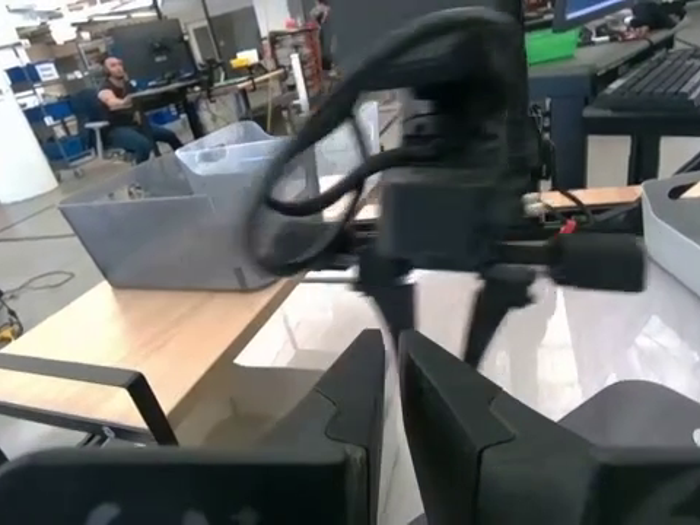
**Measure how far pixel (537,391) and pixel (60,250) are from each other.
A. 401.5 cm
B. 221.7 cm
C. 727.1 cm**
A. 401.5 cm

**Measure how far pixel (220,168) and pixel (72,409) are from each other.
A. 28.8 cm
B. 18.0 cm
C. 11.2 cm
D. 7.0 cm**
A. 28.8 cm

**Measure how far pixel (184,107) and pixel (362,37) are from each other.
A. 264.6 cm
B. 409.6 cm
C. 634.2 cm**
B. 409.6 cm

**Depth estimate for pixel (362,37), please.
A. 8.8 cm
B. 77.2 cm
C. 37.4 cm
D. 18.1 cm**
D. 18.1 cm

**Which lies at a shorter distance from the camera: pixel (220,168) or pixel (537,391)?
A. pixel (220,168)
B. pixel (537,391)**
B. pixel (537,391)

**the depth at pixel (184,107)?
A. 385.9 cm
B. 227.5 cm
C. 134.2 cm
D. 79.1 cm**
A. 385.9 cm

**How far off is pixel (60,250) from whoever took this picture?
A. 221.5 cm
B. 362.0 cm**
B. 362.0 cm

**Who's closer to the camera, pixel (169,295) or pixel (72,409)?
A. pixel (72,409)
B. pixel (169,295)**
A. pixel (72,409)

